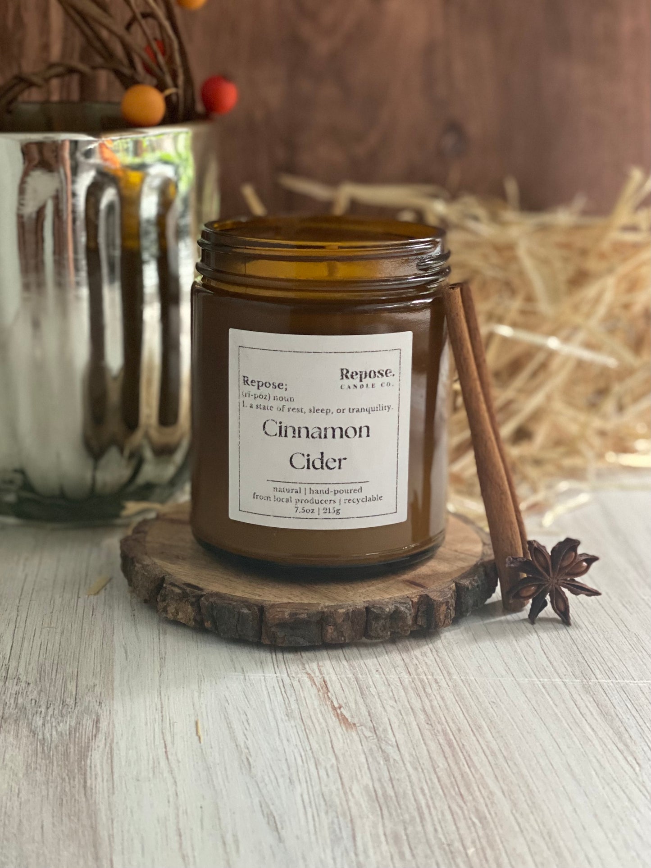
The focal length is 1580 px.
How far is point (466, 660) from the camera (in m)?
0.428
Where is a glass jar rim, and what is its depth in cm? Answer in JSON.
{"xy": [324, 253], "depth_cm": 42.2}
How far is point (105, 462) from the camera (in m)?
0.507
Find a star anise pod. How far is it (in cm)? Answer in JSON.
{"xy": [551, 576], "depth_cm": 44.5}
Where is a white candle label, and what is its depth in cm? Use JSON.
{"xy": [319, 429], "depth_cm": 43.0}
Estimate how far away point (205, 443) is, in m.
0.453
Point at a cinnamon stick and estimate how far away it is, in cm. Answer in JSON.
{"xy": [484, 450], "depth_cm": 45.6}
